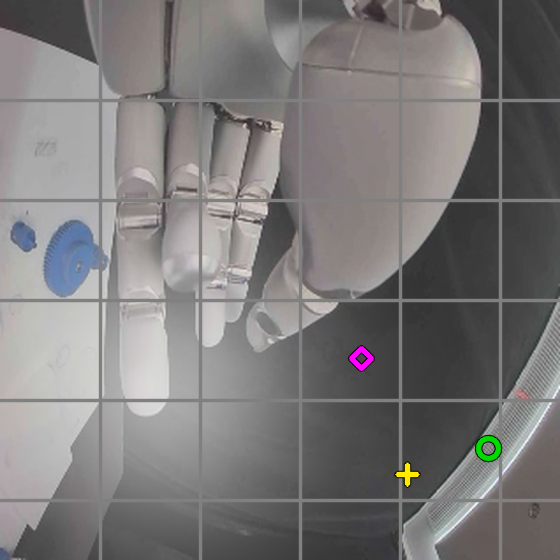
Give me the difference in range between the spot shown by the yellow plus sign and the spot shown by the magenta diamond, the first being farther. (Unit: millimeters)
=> 251 mm
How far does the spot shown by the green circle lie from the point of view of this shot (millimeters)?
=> 908 mm
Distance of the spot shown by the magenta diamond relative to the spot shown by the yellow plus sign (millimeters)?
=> 743 mm
